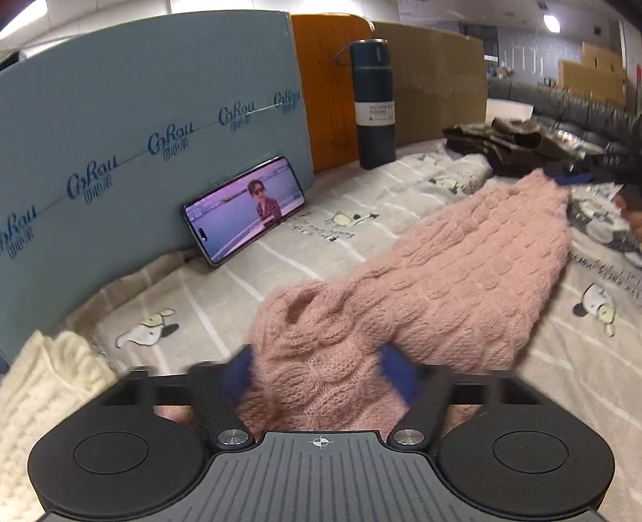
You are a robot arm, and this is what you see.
distance from camera to the surface at 334,157: 0.494 m
the surface at 79,286 z distance from camera: 0.202 m
depth order the surface at 210,253 vs the surface at 352,179 - farther: the surface at 352,179
distance camera to the surface at 498,169: 0.382 m
farther from lens, the surface at 222,103 or the surface at 145,155: the surface at 222,103
